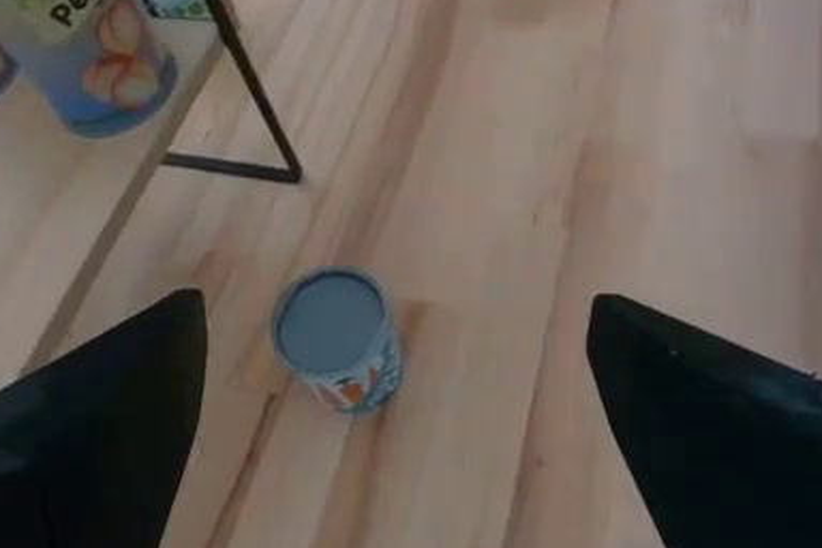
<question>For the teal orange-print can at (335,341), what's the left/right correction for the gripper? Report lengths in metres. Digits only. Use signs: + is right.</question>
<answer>-0.017</answer>
